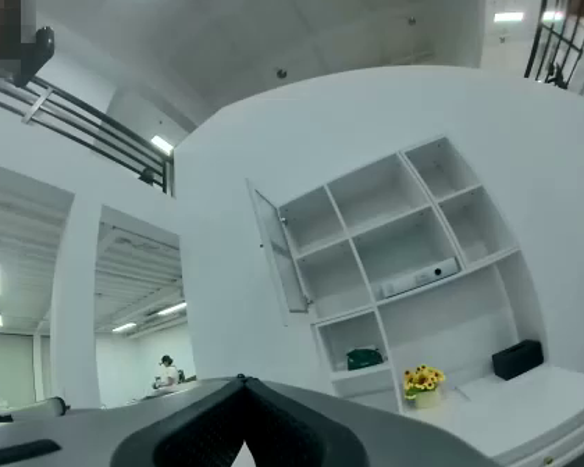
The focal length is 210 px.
<question>depth of the spot at pixel column 299, row 106 relative to the spot at pixel column 220, row 370, how much more
Use feet.</question>
<answer>2.0 ft.</answer>
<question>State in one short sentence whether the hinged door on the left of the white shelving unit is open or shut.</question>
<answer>The hinged door is open.</answer>
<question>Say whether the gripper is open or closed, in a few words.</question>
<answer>It looks closed.</answer>
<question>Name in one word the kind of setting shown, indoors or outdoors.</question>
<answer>Indoors</answer>
